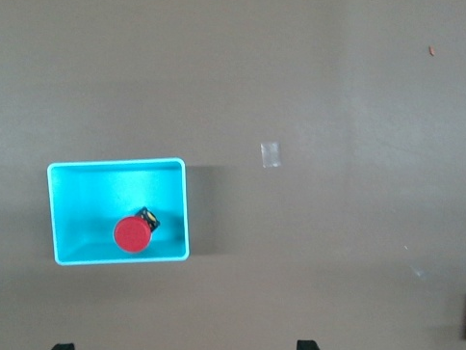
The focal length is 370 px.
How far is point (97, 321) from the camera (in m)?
0.477
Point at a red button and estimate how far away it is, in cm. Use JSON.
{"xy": [133, 231], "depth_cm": 38.7}
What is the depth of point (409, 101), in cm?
45.5
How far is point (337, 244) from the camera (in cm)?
47.3
